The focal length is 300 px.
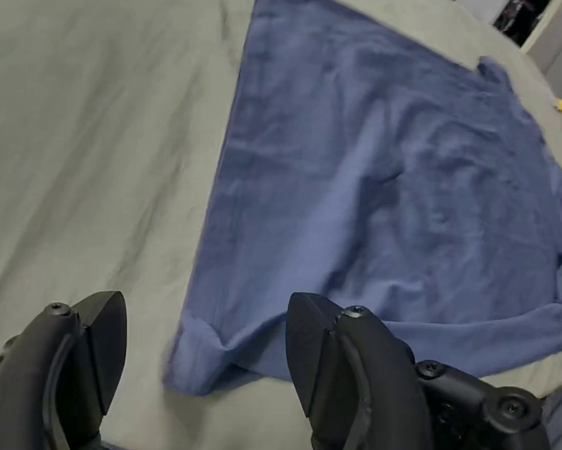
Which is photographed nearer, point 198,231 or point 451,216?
point 198,231

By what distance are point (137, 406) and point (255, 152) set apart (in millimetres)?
184

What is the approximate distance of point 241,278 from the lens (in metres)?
0.18

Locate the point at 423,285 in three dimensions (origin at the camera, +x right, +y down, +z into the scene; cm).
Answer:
(11.6, 5.2, 22.6)

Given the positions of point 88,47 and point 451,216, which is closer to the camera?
point 88,47

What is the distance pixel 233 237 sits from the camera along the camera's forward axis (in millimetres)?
187

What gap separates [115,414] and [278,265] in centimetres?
13.3

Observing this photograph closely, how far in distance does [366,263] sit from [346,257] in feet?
0.07

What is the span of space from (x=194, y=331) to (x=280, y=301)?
0.174ft

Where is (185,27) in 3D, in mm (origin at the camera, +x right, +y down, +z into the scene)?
(-89, -198, 242)

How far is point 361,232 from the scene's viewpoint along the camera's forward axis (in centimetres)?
22.0

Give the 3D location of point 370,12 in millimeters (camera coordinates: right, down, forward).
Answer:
(171, -337, 404)

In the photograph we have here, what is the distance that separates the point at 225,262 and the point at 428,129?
26.9cm

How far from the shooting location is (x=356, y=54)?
31.6 cm

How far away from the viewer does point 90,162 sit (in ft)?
0.54

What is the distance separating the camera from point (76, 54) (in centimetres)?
18.7

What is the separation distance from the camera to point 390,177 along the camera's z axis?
251 millimetres

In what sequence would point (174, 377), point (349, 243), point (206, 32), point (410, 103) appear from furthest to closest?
point (410, 103) > point (206, 32) > point (349, 243) > point (174, 377)

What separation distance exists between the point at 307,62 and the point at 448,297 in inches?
10.14

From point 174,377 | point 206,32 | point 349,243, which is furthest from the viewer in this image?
point 206,32

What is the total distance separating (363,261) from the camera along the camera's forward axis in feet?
0.70

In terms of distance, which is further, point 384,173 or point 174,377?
point 384,173

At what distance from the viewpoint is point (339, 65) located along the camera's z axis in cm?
29.3
